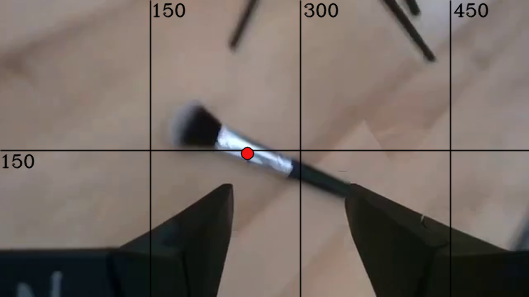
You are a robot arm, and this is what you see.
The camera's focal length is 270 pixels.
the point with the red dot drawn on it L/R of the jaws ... Left
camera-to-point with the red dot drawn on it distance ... 157 mm
